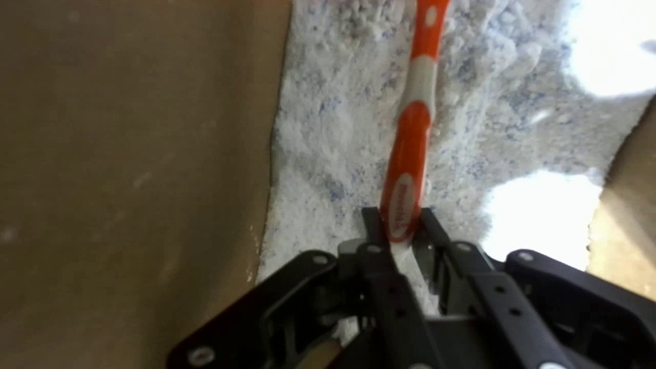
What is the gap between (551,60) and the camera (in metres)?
0.161

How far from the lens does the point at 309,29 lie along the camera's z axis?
0.161 metres

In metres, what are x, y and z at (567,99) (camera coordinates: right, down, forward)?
(0.105, -0.039, 0.168)

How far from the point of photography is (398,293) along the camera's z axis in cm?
9.6

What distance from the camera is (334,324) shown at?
124 millimetres

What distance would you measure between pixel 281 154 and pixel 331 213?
40mm

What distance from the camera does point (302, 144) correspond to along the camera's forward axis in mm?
183

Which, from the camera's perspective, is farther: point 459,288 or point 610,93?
point 610,93

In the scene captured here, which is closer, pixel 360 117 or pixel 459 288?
pixel 459 288

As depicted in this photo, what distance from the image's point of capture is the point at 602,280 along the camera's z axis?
0.109 m

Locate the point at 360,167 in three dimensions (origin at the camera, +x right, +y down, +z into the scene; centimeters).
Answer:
(1.4, -1.0, 18.3)

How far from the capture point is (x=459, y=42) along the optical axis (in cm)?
15.5

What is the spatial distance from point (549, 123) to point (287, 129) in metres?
0.122

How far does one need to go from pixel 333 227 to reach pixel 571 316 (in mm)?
115

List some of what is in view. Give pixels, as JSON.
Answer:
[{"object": "brown cardboard wall", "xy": [138, 153]}]

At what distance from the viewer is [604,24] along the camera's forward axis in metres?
0.153

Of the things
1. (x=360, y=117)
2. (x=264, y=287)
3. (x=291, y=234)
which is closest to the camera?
(x=264, y=287)

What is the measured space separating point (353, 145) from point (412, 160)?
39 millimetres
